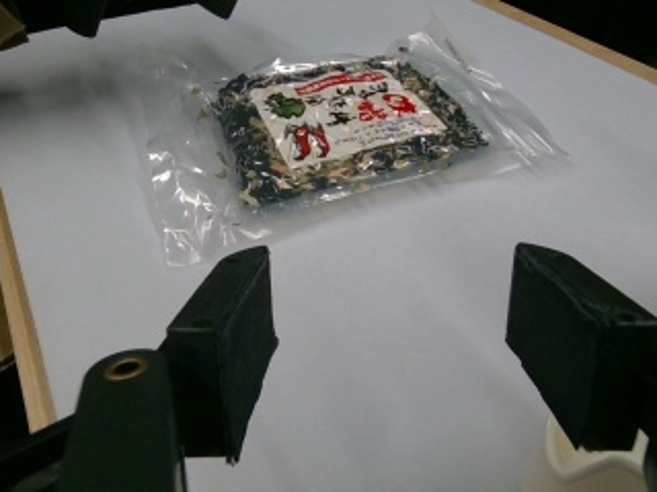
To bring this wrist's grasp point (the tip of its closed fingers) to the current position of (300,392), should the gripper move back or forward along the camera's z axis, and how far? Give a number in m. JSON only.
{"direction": "forward", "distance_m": 0.092}

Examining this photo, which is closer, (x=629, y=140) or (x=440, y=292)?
(x=440, y=292)

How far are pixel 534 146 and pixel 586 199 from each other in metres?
0.054

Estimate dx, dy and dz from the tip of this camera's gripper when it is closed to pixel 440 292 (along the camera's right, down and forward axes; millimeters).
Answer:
(45, 18, 127)

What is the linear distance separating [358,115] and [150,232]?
0.164 metres

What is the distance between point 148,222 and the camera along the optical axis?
0.921ft

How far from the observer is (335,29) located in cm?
46.3

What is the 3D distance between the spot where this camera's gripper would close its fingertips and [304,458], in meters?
0.113

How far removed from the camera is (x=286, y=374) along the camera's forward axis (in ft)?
0.690

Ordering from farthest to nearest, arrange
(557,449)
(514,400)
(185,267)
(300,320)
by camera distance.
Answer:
(185,267)
(300,320)
(514,400)
(557,449)

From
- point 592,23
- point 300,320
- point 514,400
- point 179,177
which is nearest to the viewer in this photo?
point 514,400

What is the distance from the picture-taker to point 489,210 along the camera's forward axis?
28.1 centimetres

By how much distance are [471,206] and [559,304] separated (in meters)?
0.215

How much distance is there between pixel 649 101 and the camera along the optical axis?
365 millimetres

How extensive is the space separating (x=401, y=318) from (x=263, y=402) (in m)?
0.079

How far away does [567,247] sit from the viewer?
258 mm

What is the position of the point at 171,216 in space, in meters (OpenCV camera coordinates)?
(-0.096, -0.018, 0.279)

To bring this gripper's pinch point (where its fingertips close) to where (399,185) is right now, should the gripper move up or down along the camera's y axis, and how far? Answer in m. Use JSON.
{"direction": "up", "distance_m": 0.047}

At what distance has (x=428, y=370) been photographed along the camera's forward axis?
0.209 meters

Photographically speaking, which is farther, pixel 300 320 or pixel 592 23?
pixel 592 23

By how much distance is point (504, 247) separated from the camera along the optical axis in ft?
0.851

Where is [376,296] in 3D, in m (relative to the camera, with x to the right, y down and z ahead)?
(0.026, 0.027, 0.238)

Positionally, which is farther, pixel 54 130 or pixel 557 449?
pixel 54 130

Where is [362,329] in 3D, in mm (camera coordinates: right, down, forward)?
(17, 42, 225)

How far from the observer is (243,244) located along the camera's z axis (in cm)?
26.2

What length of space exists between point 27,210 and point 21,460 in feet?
0.908

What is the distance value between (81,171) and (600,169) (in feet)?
1.192
